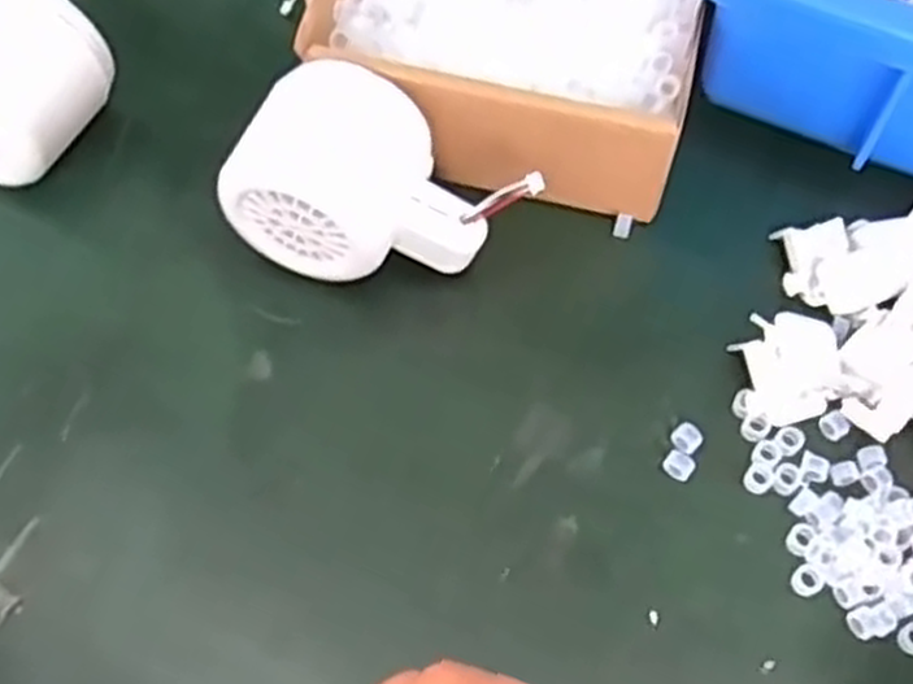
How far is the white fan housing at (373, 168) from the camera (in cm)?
34.5
